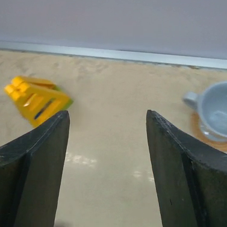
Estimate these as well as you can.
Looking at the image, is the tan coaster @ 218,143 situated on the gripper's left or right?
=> right
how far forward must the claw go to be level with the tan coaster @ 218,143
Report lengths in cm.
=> 10.9
